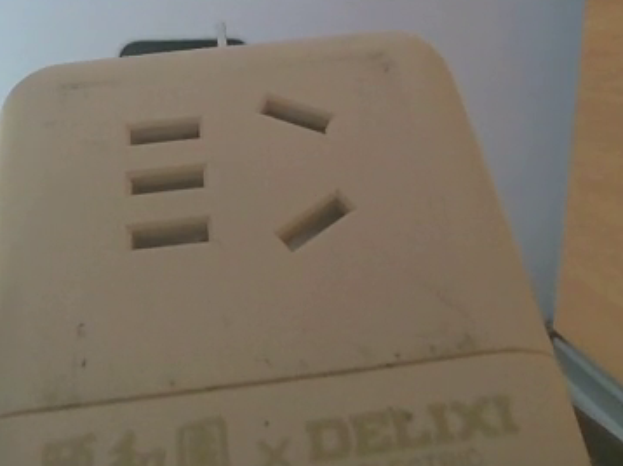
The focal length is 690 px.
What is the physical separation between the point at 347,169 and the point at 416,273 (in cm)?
1.4

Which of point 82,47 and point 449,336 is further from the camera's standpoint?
point 82,47

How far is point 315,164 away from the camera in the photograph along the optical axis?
2.98 inches

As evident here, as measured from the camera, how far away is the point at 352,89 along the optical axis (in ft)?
0.268

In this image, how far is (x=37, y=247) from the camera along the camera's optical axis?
0.068 metres

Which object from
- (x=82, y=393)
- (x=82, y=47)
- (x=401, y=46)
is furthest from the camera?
(x=82, y=47)

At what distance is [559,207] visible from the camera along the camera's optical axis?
2.214 ft

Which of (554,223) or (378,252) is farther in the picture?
(554,223)

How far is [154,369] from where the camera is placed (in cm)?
6.3

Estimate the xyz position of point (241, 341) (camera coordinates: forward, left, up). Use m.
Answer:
(0.065, 0.007, -0.010)

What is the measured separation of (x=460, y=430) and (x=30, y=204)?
0.157ft

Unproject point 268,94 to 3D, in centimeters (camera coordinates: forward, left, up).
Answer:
(8.1, 0.5, 1.7)

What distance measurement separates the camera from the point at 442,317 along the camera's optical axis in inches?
2.64

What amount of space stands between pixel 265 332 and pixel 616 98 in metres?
0.542

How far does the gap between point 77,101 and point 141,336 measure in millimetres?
32

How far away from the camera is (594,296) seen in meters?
0.581

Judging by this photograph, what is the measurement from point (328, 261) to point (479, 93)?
0.599m

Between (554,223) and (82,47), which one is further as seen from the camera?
(554,223)

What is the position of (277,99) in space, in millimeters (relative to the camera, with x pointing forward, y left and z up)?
(81, 4, 16)

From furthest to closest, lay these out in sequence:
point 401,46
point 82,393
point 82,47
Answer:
point 82,47
point 401,46
point 82,393

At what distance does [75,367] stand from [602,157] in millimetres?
563

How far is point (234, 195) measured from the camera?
7.3 cm

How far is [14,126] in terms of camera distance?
0.077 metres
